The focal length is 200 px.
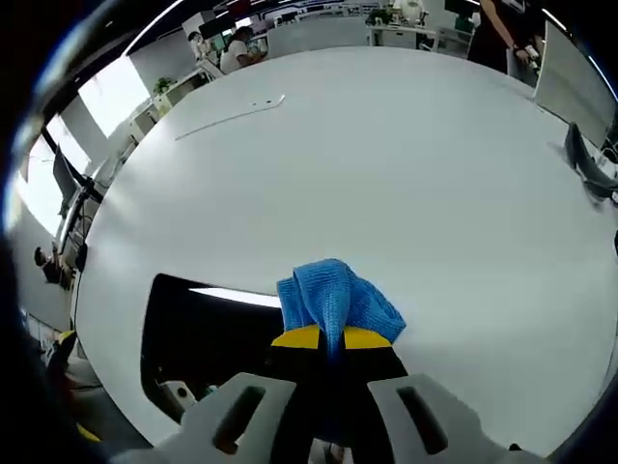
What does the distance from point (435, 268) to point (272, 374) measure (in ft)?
0.431

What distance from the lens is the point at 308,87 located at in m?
0.338

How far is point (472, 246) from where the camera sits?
0.445 feet

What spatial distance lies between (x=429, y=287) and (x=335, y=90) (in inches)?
14.23

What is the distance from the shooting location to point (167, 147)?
36.5 cm

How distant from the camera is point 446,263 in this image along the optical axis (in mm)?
135

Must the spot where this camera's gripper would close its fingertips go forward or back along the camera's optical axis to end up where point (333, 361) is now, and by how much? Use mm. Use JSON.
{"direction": "back", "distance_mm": 45}

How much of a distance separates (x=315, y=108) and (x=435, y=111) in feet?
0.636

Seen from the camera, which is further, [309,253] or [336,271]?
[309,253]

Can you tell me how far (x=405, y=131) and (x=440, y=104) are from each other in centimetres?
13.7

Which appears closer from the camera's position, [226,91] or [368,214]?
[368,214]

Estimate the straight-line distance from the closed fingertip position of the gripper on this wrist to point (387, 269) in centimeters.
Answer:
5.2

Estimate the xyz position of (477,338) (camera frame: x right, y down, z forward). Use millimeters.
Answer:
(117, 77, 101)

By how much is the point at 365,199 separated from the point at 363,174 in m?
0.032

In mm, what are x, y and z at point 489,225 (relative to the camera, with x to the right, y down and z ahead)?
(157, -9, 140)

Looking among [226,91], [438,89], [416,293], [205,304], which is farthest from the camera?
[226,91]

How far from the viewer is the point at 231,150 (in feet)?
0.869

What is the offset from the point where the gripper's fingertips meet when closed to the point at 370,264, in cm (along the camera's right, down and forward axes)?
(2.7, -3.4, 2.0)

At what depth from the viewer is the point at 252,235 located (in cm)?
18.0

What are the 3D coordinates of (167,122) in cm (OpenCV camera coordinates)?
(-58.4, -43.6, 52.4)

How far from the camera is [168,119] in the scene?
545mm

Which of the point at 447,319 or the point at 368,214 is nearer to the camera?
the point at 447,319

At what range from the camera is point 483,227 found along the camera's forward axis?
0.140 m

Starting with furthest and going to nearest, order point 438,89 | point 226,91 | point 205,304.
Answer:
point 226,91
point 438,89
point 205,304

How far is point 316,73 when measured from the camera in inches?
15.21

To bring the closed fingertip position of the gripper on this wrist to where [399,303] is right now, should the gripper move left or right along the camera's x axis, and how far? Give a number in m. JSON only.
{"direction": "right", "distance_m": 0.045}

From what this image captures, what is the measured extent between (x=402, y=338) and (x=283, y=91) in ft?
1.530
